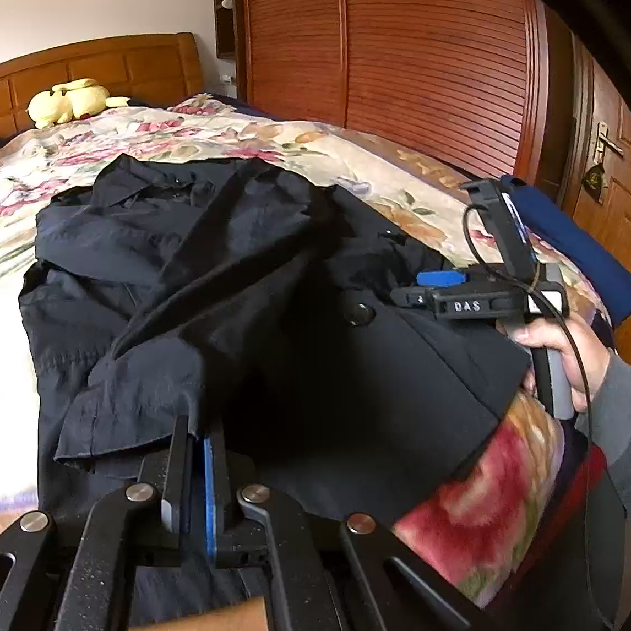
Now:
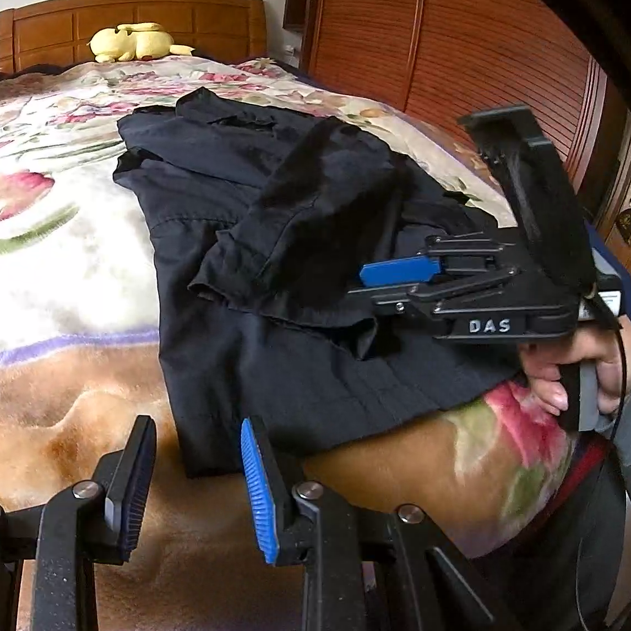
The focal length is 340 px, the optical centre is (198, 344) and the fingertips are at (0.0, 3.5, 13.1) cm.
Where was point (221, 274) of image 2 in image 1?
[80, 440]
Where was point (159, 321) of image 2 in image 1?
[37, 488]
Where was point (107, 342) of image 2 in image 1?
[4, 508]
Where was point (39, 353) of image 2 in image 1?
out of view
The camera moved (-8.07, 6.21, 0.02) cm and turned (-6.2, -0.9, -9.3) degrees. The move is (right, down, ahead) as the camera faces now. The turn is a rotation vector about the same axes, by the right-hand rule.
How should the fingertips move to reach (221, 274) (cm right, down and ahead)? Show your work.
In image 1: (80, 440)
Lens distortion: small
Without the rotation = (80, 440) rotated by (6.2, 0.9, 9.3) degrees = (78, 382)
Disparity in x = 78 − 221 = -143 px
Pixels from centre = 78 − 198 = -120 px
Depth = (focal length × move right − pixels from centre × move ahead) ÷ disparity = (340 × (-8.07) − (-120) × 0.02) ÷ (-143) = (-2743.8 − (-2.4)) ÷ (-143) = -2741.4 ÷ (-143) = 19.2 cm
Right of the camera = (x − centre x) × depth ÷ focal length = (221 − 198) × 19.2 ÷ 340 = 1.3 cm
Down from the camera = (y − centre y) × depth ÷ focal length = (274 − 344) × 19.2 ÷ 340 = -4.0 cm
Offset = (right, down, depth) − fingertips = (1.3, -4.0, 19.2) − (0.0, 3.5, 13.1) = (1.3, -7.5, 6.1) cm
Is that point where the fingertips would close? no
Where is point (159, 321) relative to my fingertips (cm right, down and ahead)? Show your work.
In image 1: (37, 488)
Lens distortion: too large to triangulate
Depth ≈ 18.9 cm
Right of the camera = (x − centre x) × depth ÷ focal length = (159 − 198) × 18.9 ÷ 340 = -2.2 cm
Down from the camera = (y − centre y) × depth ÷ focal length = (321 − 344) × 18.9 ÷ 340 = -1.3 cm
Offset = (right, down, depth) − fingertips = (-2.2, -1.3, 18.9) − (0.0, 3.5, 13.1) = (-2.2, -4.8, 5.8) cm
Is that point where the fingertips would close? no
